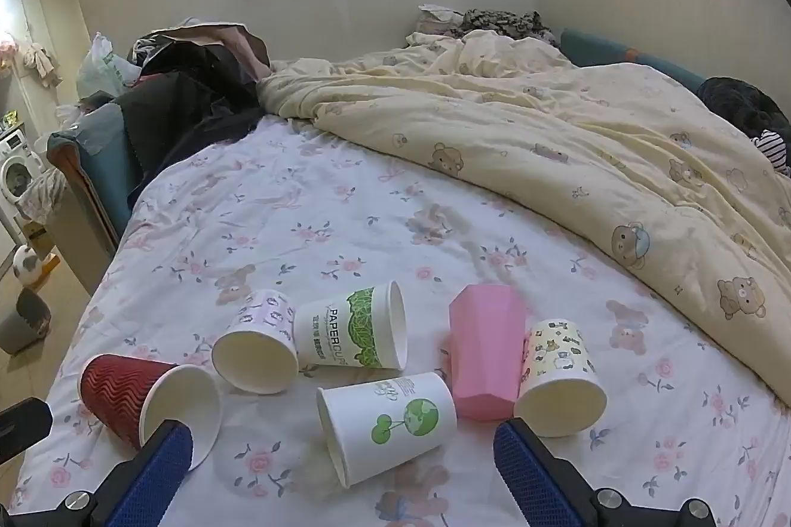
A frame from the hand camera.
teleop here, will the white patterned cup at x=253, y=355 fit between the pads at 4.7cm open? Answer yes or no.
No
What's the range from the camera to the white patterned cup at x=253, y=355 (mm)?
287
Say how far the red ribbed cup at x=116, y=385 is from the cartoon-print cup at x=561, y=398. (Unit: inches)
12.8
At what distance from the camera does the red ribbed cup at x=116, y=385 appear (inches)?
9.5
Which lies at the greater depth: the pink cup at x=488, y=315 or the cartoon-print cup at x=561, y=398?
pink cup
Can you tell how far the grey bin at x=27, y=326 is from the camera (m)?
1.085
